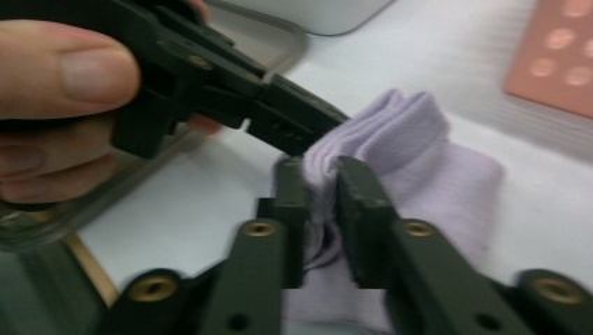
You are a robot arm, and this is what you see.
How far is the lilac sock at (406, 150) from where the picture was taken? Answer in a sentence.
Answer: The lilac sock at (406, 150) sits about 10.2 cm away.
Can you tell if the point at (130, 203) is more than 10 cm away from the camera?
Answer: Yes
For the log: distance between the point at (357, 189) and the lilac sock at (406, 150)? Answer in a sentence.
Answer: The distance is about 3.6 cm.
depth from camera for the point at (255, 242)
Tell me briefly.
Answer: 6.2 cm from the camera.
